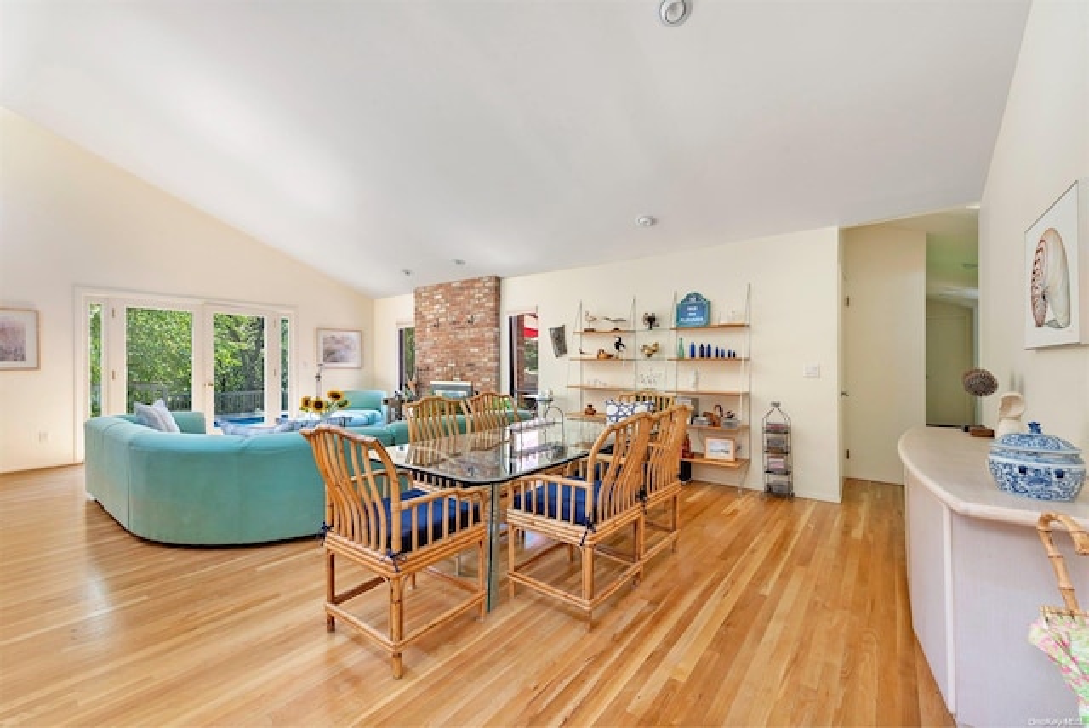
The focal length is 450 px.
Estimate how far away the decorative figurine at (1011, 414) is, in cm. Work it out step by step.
Edge pixels: (1011, 391), (1006, 435)
Actual size ≈ 18.7 cm
Size in the image = √((1011 - 1006)² + (435 - 391)²) = 44 px
Distance = focal length · actual size / size in the image = 450 · 18.7 / 44 = 191.2 cm
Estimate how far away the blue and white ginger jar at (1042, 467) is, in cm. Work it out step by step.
Edge pixels: (986, 462), (1084, 462)
Actual size ≈ 28.0 cm
Size in the image = 1084 - 986 = 98 px
Distance = focal length · actual size / size in the image = 450 · 28.0 / 98 = 128.6 cm
